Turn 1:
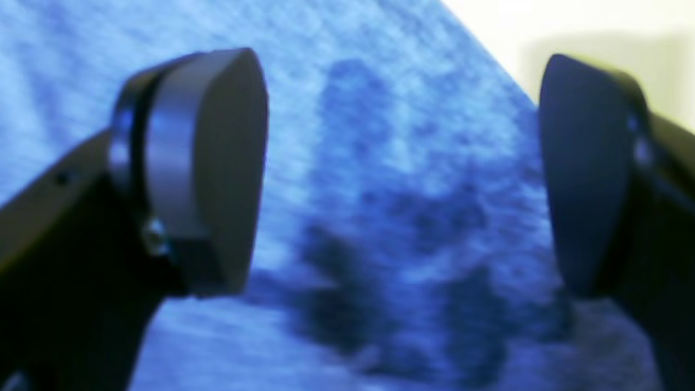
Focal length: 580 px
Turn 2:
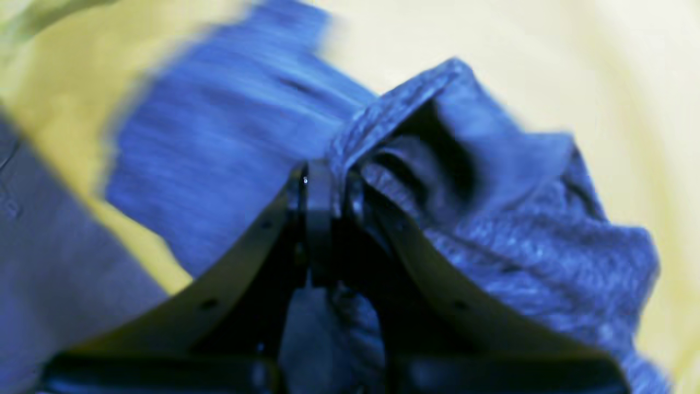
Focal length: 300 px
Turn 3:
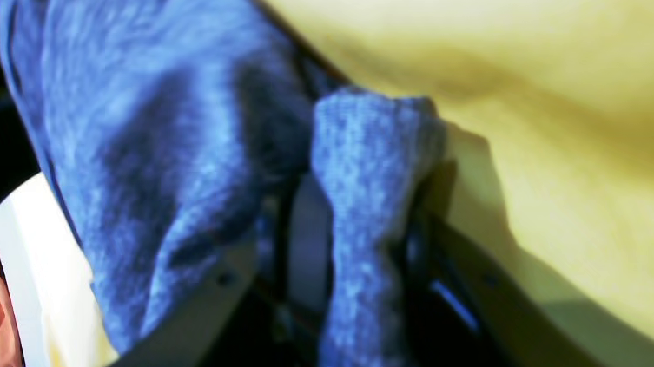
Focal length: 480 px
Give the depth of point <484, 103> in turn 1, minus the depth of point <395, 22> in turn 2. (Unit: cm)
-2.7
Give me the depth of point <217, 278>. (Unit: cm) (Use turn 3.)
8.8
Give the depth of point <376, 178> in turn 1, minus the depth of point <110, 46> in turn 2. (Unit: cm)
-3.4
